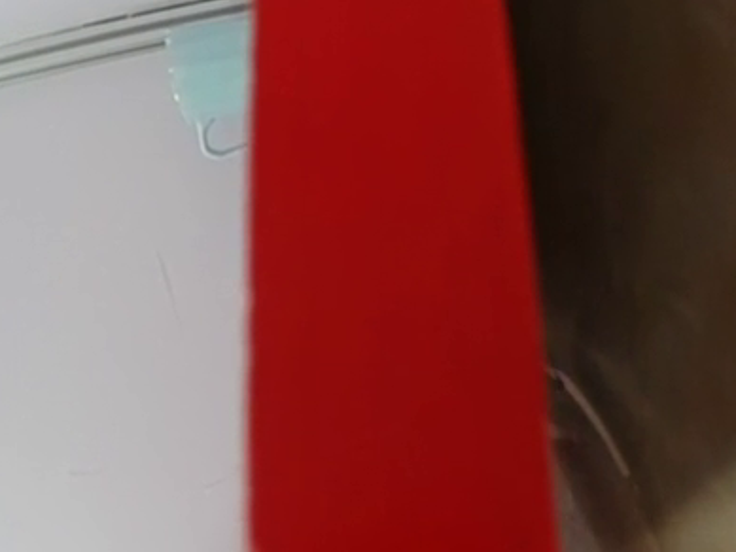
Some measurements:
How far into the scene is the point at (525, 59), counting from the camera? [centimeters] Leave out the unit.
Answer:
28.2
